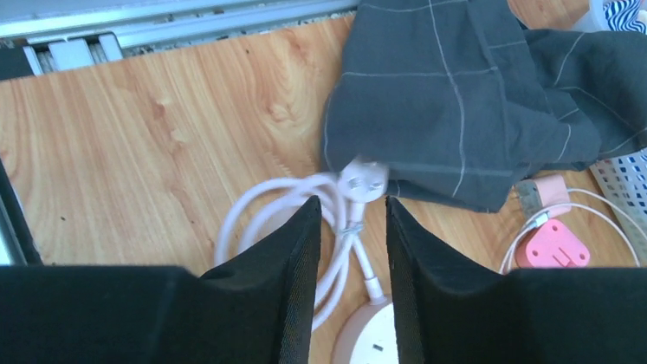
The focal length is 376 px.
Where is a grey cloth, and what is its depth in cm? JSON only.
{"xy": [467, 95], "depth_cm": 28.0}
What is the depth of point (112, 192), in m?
0.23
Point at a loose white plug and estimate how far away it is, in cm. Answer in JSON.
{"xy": [364, 181], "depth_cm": 26.7}
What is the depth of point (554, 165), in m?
0.36
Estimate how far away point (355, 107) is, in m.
0.28
